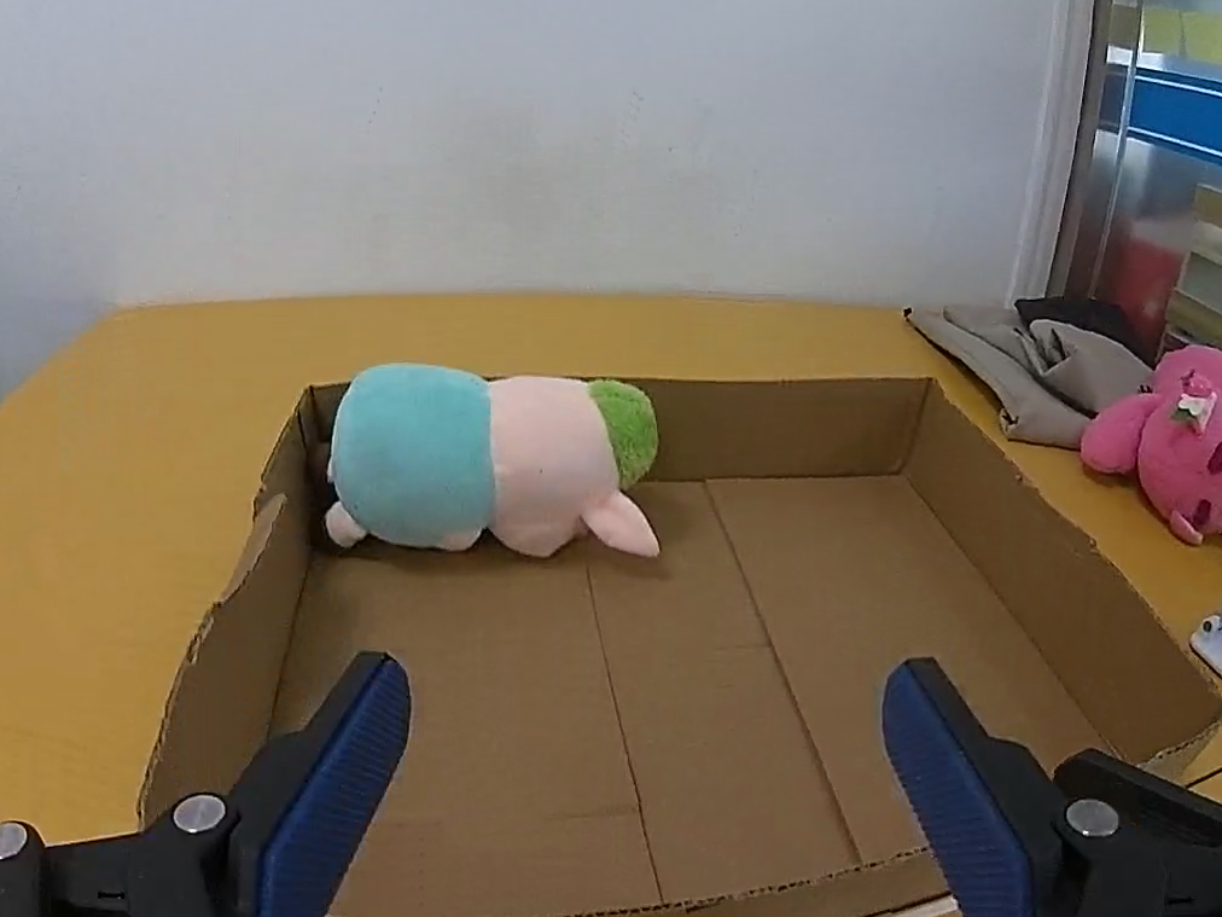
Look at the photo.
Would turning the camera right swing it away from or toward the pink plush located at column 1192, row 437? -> toward
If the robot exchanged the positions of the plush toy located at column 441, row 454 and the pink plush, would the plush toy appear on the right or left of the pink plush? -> right
